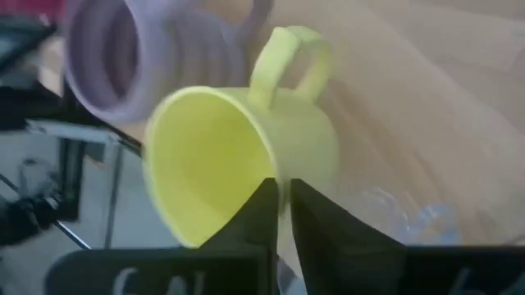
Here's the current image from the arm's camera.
Seen from the wrist camera, the handle at (290,38) is offset from the fingertips by 0.2 centimetres right.
The distance from the fingertips to the yellow-green mug is 6.6 centimetres.
In the pointing direction, the distance still to close between the jaws and the handle at (290,38) is 2.3 centimetres.
